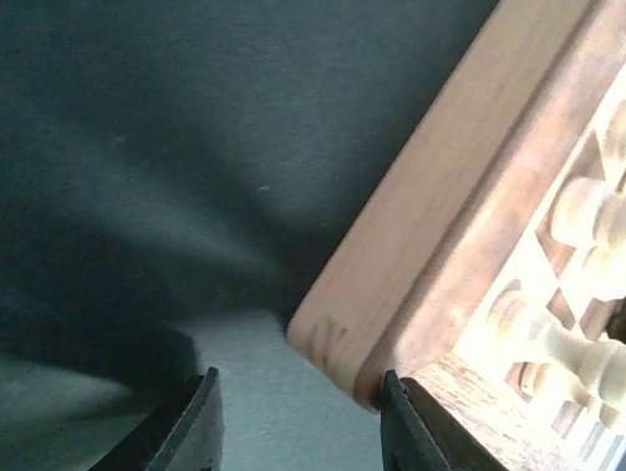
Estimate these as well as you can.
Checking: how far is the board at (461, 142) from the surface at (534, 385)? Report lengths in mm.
Somewhere around 83 mm.
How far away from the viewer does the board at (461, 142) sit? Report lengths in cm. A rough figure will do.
Somewhere near 10 cm.
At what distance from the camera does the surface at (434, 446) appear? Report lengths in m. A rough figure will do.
About 0.07 m.
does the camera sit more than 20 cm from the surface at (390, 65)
no
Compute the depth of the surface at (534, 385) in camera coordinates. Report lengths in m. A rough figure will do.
Looks like 0.14 m.
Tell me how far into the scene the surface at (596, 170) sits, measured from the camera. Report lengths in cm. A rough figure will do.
Around 13 cm.
